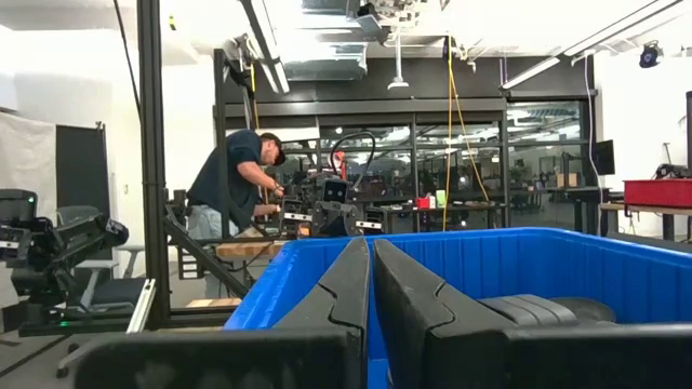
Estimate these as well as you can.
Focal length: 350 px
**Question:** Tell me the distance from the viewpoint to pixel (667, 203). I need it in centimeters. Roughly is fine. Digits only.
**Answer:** 285

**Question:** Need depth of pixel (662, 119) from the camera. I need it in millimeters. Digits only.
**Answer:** 4572

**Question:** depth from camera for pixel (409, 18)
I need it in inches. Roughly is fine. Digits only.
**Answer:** 149

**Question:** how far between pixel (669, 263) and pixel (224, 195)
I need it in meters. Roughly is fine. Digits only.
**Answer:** 1.86

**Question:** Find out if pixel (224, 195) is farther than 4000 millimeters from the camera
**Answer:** No.

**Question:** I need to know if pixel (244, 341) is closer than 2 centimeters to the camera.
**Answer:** No.

